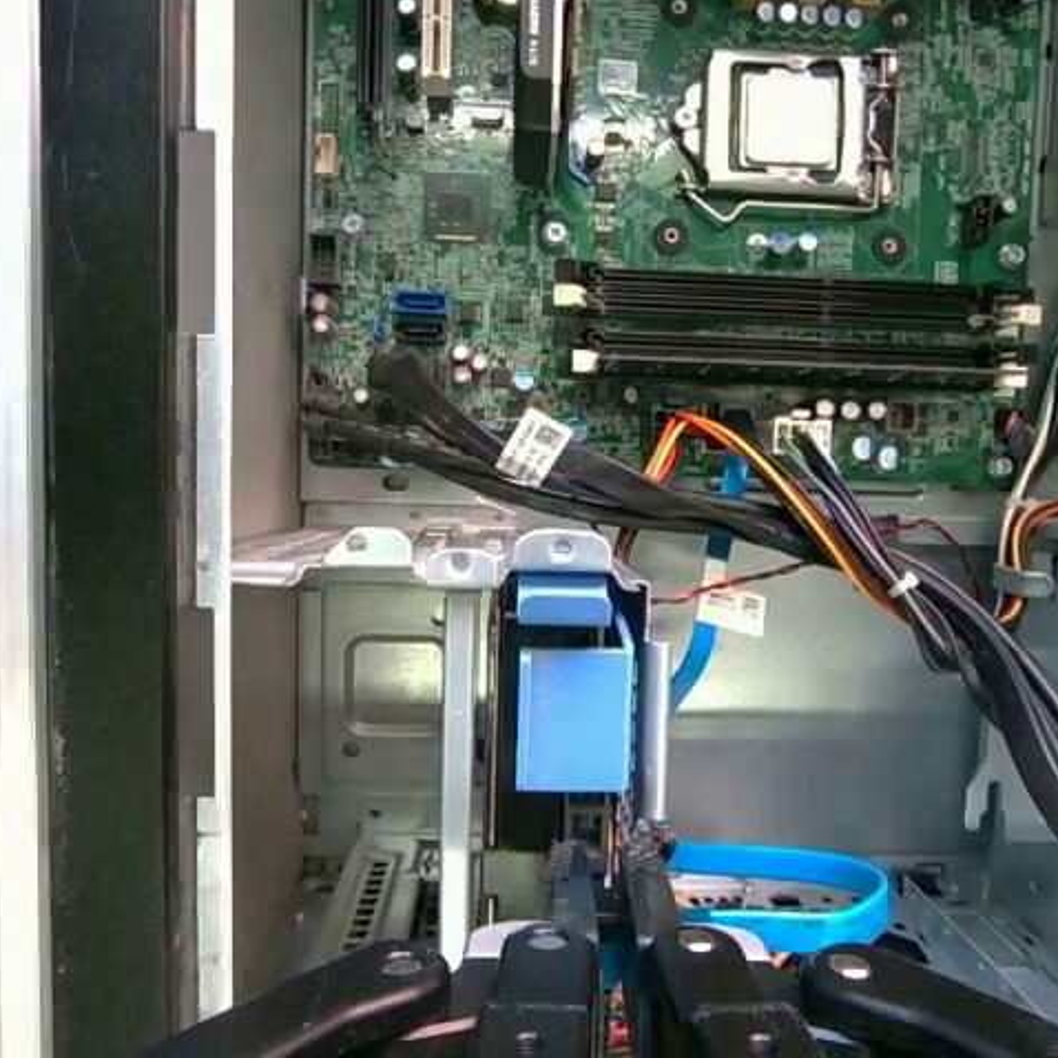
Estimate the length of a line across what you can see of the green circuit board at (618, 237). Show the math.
Physical size ~ 24.0 cm
Edge pixels: (310, 234), (1027, 242)
Size in the image = sqrt((1027 - 310)**2 + (242 - 234)**2) = 717 px
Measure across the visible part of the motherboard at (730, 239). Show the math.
Physical size ~ 24.1 cm
Edge pixels: (309, 236), (1028, 242)
Size in the image = sqrt((1028 - 309)**2 + (242 - 236)**2) = 719 px
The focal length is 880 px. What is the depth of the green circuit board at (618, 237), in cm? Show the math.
Distance = focal length * physical size / size in the image = 880 * 24.0 / 717 = 29.5 cm
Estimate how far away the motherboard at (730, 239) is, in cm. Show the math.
Distance = focal length * physical size / size in the image = 880 * 24.1 / 719 = 29.5 cm
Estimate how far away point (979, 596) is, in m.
0.31
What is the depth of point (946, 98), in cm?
29.3
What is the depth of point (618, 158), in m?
0.29
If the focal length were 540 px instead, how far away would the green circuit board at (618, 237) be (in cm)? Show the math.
Distance = focal length * physical size / size in the image = 540 * 24.0 / 717 = 18.1 cm
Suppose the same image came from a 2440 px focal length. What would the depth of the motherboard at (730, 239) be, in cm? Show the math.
Distance = focal length * physical size / size in the image = 2440 * 24.1 / 719 = 81.8 cm
